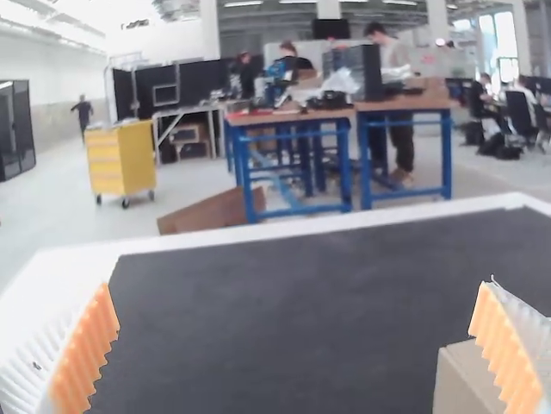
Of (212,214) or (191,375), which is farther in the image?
(212,214)

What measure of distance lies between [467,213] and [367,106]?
2.015 m

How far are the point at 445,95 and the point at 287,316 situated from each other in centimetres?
310.4

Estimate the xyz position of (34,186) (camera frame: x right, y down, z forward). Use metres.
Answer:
(-4.006, -0.438, 6.188)

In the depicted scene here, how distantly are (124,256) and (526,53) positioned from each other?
7852mm

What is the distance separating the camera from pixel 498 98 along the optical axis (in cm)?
613.9

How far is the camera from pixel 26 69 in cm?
664.4

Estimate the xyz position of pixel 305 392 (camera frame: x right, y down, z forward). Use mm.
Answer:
(9, 190, 479)

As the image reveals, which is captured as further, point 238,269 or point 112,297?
point 238,269

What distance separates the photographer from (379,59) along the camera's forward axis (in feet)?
9.608

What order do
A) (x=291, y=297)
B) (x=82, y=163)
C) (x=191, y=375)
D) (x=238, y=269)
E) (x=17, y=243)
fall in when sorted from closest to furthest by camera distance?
(x=191, y=375)
(x=291, y=297)
(x=238, y=269)
(x=17, y=243)
(x=82, y=163)

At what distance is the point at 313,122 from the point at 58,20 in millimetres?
6709

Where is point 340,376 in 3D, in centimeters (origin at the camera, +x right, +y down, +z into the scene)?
(4.9, 18.0, 50.6)

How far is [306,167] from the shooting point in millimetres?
4406

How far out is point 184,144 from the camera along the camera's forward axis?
22.841 ft

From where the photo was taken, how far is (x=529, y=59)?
22.505 ft

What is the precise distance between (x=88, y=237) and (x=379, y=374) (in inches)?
143.56

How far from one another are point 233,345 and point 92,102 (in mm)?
8278

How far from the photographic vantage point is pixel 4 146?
6297 mm

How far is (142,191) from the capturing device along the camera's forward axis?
198.13 inches

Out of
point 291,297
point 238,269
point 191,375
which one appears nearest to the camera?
point 191,375

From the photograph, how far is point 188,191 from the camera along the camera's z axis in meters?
5.034

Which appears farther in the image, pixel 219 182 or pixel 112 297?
pixel 219 182
